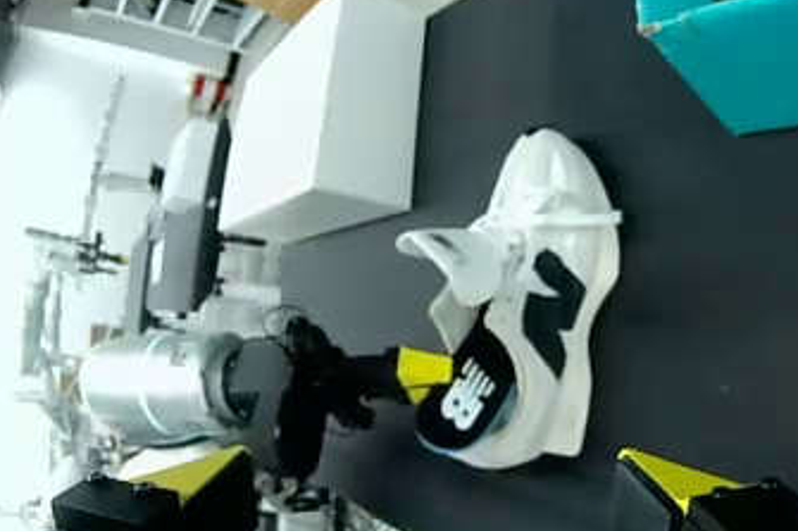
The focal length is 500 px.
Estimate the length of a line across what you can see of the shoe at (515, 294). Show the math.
Physical size ≈ 24.7 cm
Opposite edges: (502, 167), (533, 456)
Size in pixels = √((533 - 502)² + (456 - 167)²) = 291 px
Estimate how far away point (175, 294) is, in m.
1.793
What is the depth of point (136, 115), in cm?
394.9
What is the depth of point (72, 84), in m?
3.523
